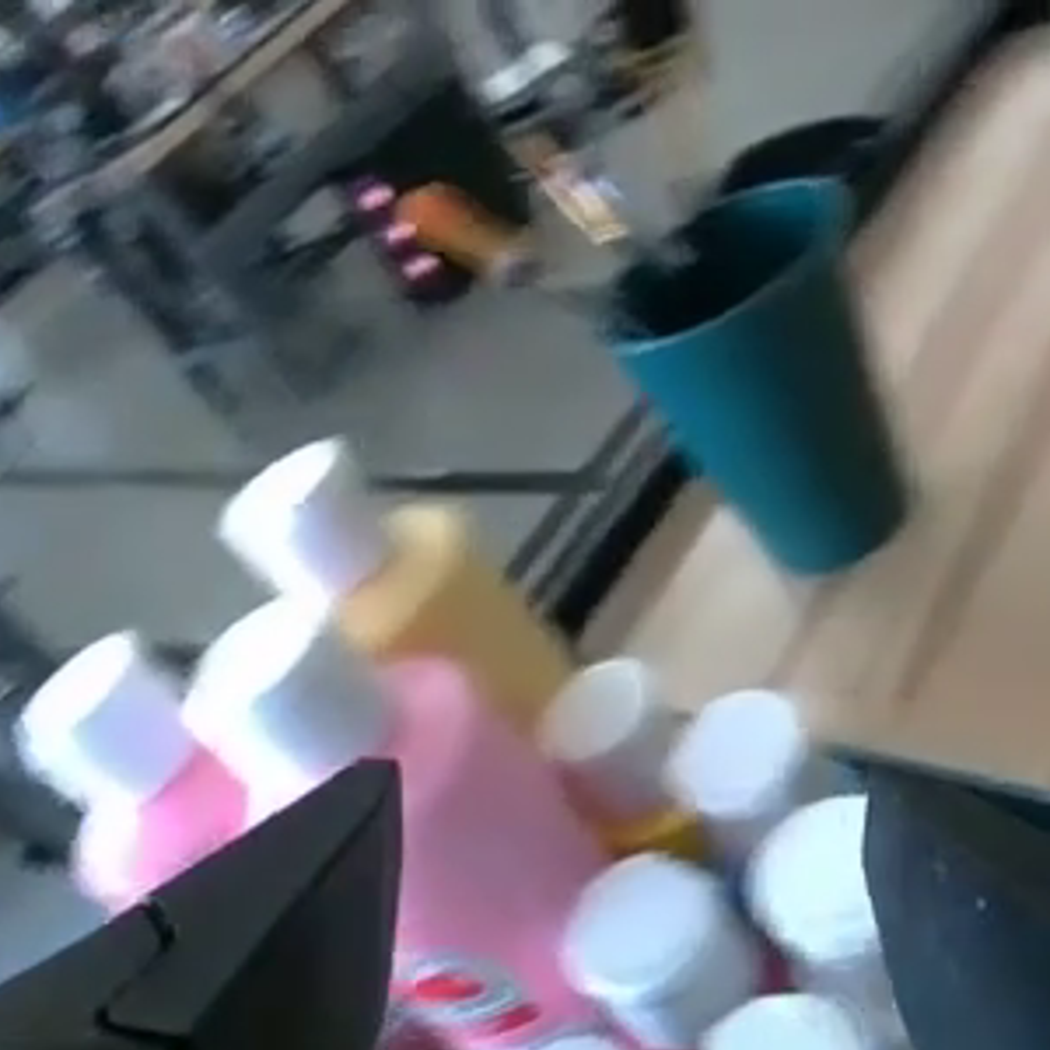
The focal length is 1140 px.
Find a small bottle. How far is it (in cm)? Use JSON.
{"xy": [425, 600], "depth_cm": 22.7}
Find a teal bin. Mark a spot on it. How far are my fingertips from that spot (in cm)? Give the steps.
Where the fingertips would meet: pixel (640, 837), depth ≈ 11.0 cm
Teal bin: pixel (733, 334), depth ≈ 31.6 cm
Forward = object depth − fingertip depth = 31.6 − 11.0 = 20.6 cm
Right of the fingertips ≈ 4.5 cm
Down from the fingertips ≈ -10.4 cm
Total distance = √(forward² + right² + down²) = √(20.6² + 4.5² + (-10.4)²) = 23.5 cm
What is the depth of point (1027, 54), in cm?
58.2
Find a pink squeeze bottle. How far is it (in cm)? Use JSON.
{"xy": [299, 712], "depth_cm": 17.7}
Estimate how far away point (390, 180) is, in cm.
330.4
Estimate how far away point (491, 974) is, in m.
0.198
